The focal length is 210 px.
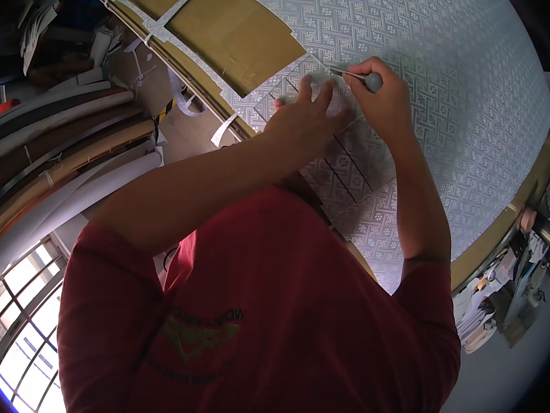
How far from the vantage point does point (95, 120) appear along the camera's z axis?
1.154 m

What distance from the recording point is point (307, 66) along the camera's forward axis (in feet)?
0.961

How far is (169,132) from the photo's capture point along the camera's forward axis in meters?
1.250

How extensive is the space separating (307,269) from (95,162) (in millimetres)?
1223

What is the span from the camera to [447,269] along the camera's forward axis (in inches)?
9.66

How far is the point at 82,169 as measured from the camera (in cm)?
76.0

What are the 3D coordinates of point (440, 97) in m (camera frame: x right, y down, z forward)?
(0.332, -0.211, 0.278)

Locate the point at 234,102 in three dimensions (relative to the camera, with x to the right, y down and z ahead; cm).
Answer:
(-6.9, -18.1, 33.0)

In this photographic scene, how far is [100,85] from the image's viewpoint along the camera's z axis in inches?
41.70

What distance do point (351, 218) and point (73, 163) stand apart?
131.6cm

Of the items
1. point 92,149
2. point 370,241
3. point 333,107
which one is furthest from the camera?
point 92,149

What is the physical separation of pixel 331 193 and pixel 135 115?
4.896 ft

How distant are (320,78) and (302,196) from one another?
214 mm

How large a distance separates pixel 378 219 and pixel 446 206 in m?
0.186

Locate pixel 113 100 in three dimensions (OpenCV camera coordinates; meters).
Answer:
(-1.247, -0.821, 1.125)

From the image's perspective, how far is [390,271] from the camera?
1.477ft

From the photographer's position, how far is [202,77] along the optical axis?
31.7 centimetres

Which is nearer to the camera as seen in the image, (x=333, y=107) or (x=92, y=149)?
(x=333, y=107)

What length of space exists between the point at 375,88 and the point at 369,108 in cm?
3.0

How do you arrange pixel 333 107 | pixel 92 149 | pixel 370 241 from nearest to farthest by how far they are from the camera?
pixel 333 107 → pixel 370 241 → pixel 92 149

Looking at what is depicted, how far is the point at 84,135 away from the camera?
3.867 ft

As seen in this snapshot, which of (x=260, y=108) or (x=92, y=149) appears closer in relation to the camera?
(x=260, y=108)
